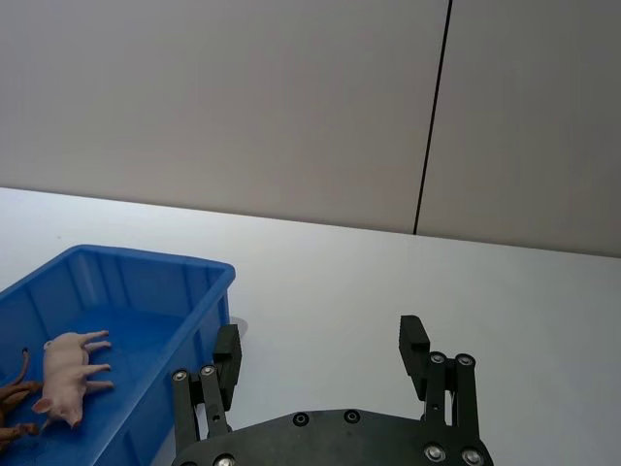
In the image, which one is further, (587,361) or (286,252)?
(286,252)

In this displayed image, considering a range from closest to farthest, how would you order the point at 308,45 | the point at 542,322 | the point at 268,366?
the point at 268,366 < the point at 542,322 < the point at 308,45

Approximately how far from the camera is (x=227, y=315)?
0.367 metres

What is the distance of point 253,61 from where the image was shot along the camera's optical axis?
510 mm

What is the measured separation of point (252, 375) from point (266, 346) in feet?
0.119

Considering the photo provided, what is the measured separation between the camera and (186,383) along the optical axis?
13.4 cm

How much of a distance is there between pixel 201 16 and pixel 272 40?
99 mm

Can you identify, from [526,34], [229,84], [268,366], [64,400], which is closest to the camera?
[64,400]

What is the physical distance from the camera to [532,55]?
437 mm

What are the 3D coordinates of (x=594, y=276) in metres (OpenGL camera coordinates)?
(0.351, -0.052, -0.465)

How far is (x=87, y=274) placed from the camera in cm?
38.9

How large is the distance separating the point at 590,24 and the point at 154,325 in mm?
559

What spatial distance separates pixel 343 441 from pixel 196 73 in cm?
53.4

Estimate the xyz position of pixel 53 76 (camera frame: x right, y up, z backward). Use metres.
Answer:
(-0.380, 0.234, -0.563)

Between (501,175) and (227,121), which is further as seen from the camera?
(227,121)

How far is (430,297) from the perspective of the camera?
434mm

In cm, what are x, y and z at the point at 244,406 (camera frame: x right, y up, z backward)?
(-5.2, -13.9, -30.7)

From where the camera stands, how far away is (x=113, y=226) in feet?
1.853

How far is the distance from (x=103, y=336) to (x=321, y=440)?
13.31 inches

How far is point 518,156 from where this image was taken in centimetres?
49.2

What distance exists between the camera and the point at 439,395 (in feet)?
0.418

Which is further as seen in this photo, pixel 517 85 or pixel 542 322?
pixel 517 85

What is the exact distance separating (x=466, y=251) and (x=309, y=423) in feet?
1.507
